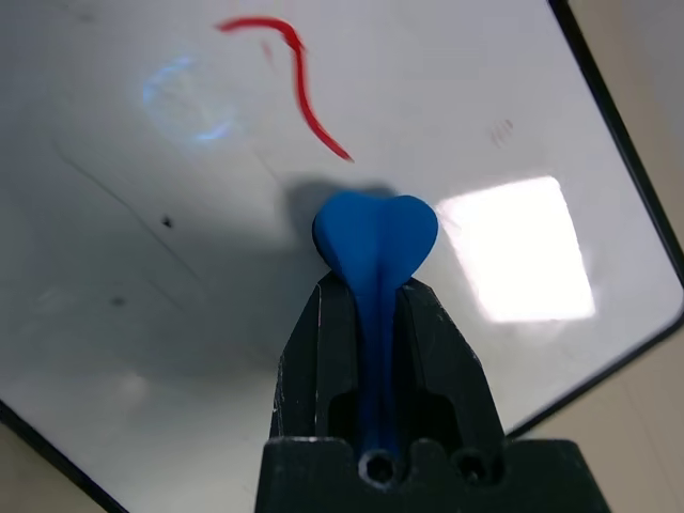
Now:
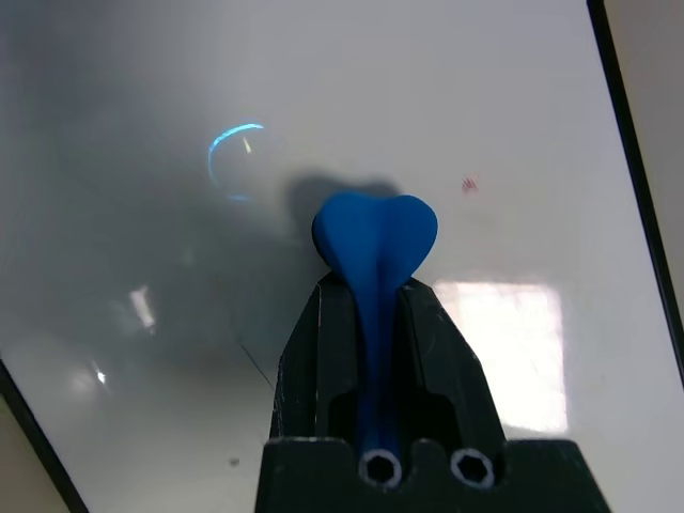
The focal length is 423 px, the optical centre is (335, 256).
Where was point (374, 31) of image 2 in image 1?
out of view
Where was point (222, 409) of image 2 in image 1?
[133, 263]
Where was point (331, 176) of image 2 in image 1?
moved
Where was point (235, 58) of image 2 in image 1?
out of view
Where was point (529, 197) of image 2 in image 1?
out of view
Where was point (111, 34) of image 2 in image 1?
out of view
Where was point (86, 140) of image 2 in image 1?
out of view
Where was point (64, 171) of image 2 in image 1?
out of view
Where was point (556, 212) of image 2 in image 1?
out of view
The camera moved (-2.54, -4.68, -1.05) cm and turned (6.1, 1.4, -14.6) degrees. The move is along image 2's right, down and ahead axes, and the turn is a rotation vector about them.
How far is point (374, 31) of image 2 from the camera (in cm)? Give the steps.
Match in image 1: out of view, so can't triangulate
Depth ≈ 11.4 cm
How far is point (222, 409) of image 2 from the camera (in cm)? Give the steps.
Match in image 1: (133, 263)
Lens distortion: small
With the camera's turn undone = (133, 263) rotated by (-6.1, -1.4, 14.6) degrees = (119, 255)
Parallax in y = 255 − 409 = -154 px
Pixels from centre = 255 − 256 = -1 px
Depth = (focal length × move down − pixels from centre × move ahead) / parallax = (423 × (-4.68) − (-1) × (-1.05)) / (-154) = (-1979.64 − 1.05) / (-154) = -1980.69 / (-154) = 12.9 cm
